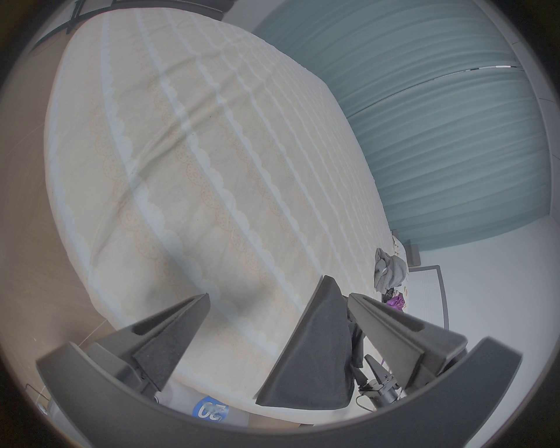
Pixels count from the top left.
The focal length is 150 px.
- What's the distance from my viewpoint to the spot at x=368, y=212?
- 64.9 cm
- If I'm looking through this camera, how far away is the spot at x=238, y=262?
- 15.9 cm
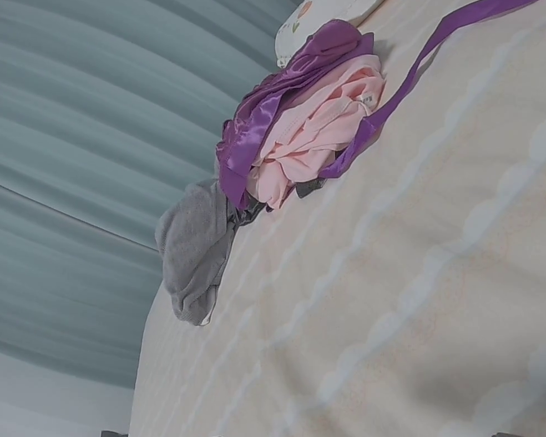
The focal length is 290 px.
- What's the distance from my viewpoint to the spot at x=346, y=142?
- 27.4 cm
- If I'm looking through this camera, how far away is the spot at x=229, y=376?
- 30.0 cm
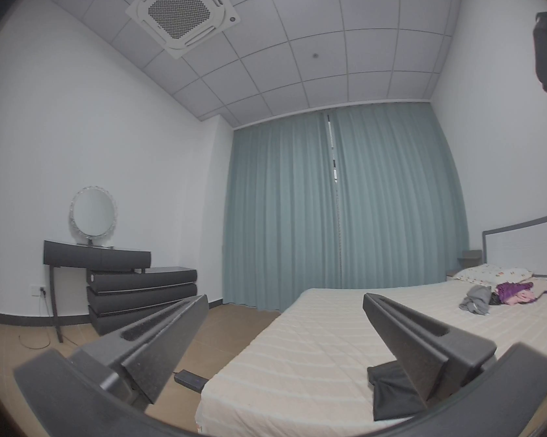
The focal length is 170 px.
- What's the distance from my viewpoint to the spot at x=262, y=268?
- 217.7 cm
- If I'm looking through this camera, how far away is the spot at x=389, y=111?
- 188.0 cm
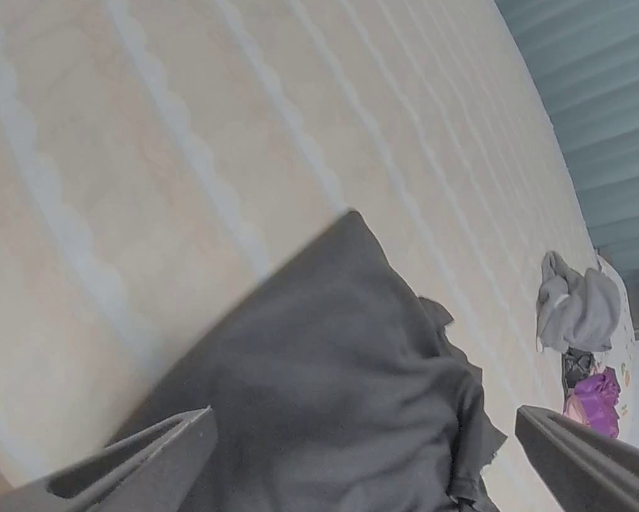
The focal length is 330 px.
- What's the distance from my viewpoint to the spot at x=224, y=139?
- 18.5 cm
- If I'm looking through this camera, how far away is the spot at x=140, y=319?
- 14.2 cm
